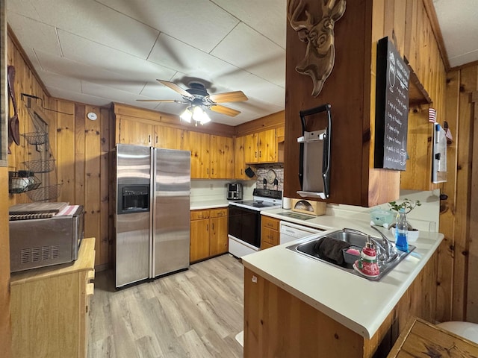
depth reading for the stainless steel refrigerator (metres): 2.66
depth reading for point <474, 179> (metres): 1.81
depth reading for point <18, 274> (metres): 1.35
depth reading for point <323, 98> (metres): 1.03
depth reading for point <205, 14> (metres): 1.36
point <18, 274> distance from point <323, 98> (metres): 1.94
